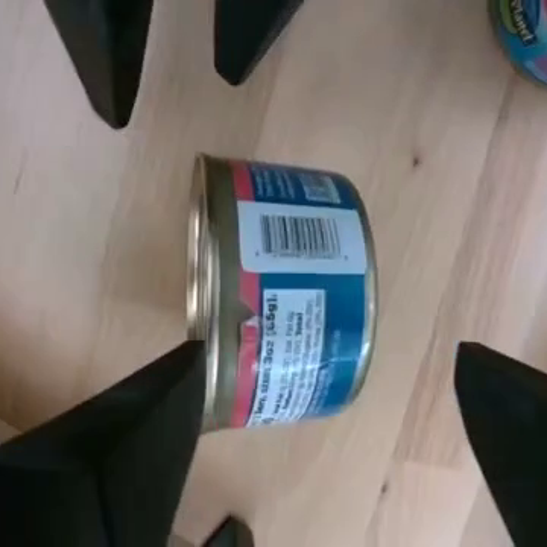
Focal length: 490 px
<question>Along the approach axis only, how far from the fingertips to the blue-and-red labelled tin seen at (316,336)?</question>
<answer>Still 1.2 centimetres.</answer>
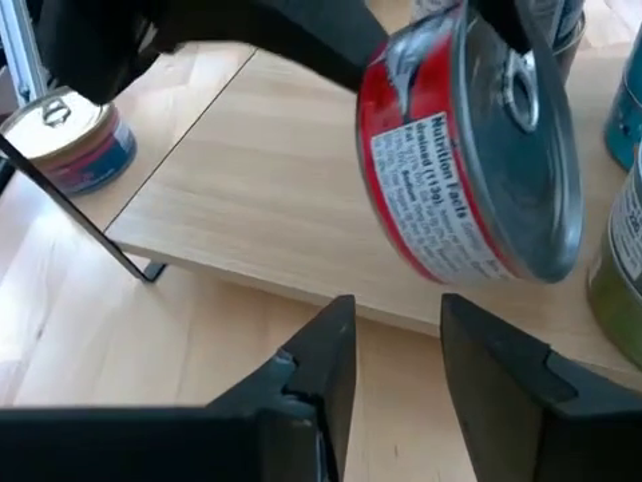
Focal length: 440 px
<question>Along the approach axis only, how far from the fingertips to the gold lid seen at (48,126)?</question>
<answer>Still 22.7 centimetres.</answer>
